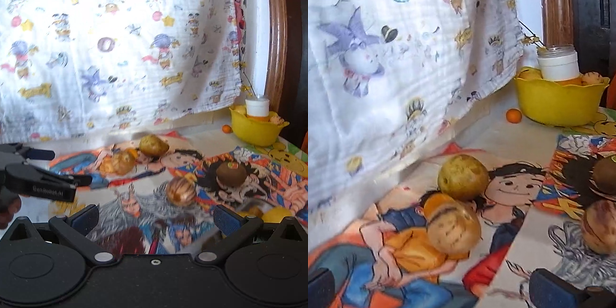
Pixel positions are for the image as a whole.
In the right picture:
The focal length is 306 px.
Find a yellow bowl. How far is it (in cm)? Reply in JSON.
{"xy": [559, 103], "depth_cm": 52.0}
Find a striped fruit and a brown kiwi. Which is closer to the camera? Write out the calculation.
Striped fruit: pixel (454, 230), depth ≈ 25.3 cm
Brown kiwi: pixel (615, 175), depth ≈ 32.3 cm
Compare the depths: 25.3 < 32.3
Answer: striped fruit
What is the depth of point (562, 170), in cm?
40.8
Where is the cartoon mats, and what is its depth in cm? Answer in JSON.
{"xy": [421, 281], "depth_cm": 24.5}
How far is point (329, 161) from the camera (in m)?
0.20
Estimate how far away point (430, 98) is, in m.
0.30
